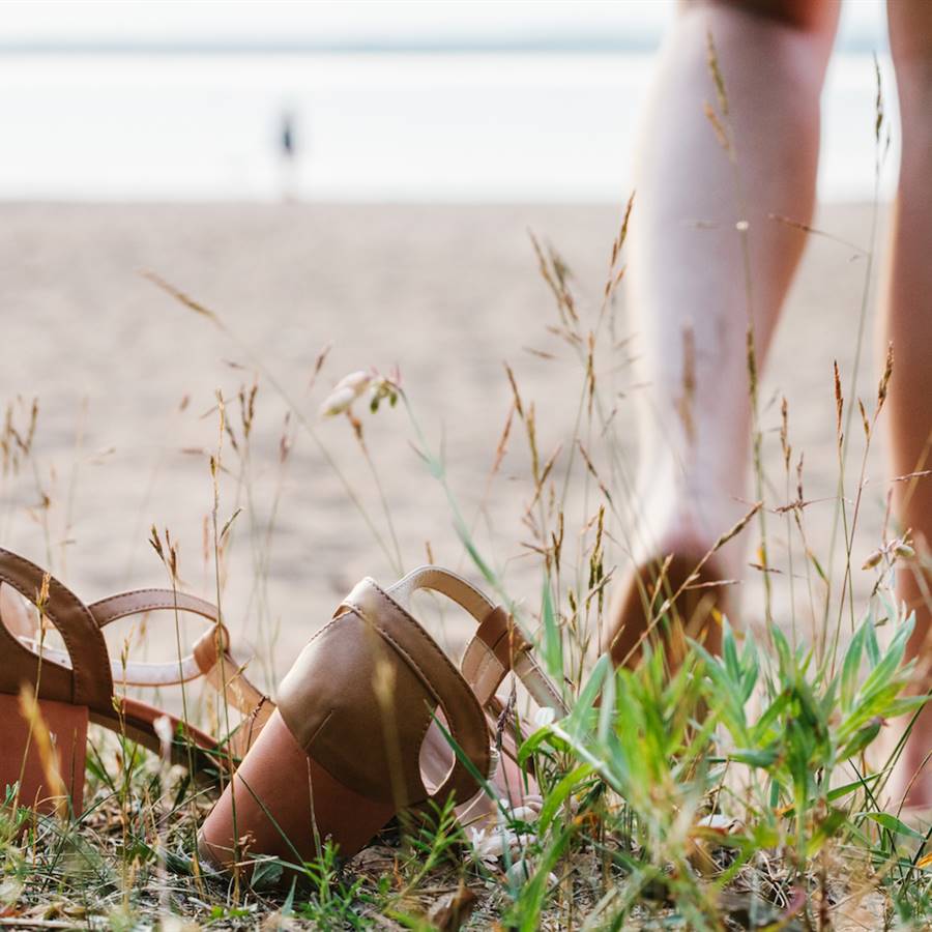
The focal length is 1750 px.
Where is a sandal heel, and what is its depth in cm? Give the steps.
Position in the image: (287, 807)
Edge pixels: (208, 815), (390, 803)
Apparent size = sqrt((390 - 208)**2 + (815 - 803)**2) = 182 px
Real size ~ 6.8 cm
Distance = focal length * real size / apparent size = 1750 * 6.8 / 182 = 65.4 cm
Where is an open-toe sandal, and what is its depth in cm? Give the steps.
Position in the image: (379, 728)
Edge pixels: (202, 858), (516, 629)
Apparent size = sqrt((516 - 202)**2 + (858 - 629)**2) = 389 px
Real size ~ 14.4 cm
Distance = focal length * real size / apparent size = 1750 * 14.4 / 389 = 64.8 cm
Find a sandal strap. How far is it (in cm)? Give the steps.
Position in the image: (195, 662)
Edge pixels: (110, 595), (267, 720)
Apparent size = sqrt((267 - 110)**2 + (720 - 595)**2) = 201 px
Real size ~ 9.0 cm
Distance = focal length * real size / apparent size = 1750 * 9.0 / 201 = 78.4 cm
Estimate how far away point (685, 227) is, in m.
0.877
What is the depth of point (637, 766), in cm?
51.9
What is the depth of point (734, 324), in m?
0.866
